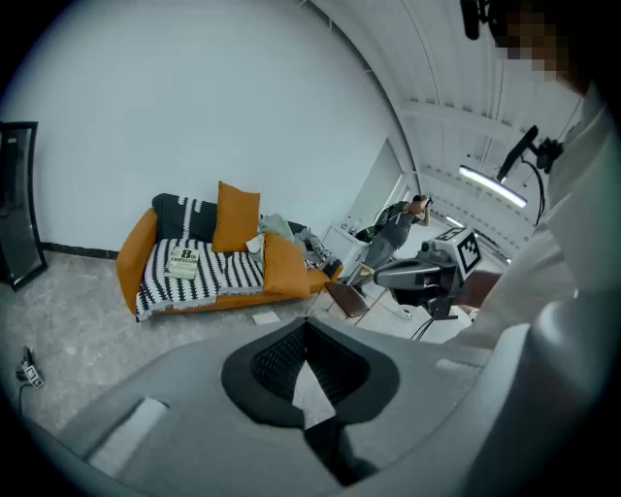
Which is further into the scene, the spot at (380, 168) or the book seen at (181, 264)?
Looks like the spot at (380, 168).
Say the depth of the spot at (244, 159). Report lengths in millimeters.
About 1017 millimeters from the camera.
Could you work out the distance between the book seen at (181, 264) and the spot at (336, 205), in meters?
1.756 meters
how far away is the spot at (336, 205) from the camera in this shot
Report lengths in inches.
Somewhere near 74.6 inches.
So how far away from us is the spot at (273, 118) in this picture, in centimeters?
It's roughly 95.7 centimeters from the lens.
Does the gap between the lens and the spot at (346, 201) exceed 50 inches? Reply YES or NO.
YES
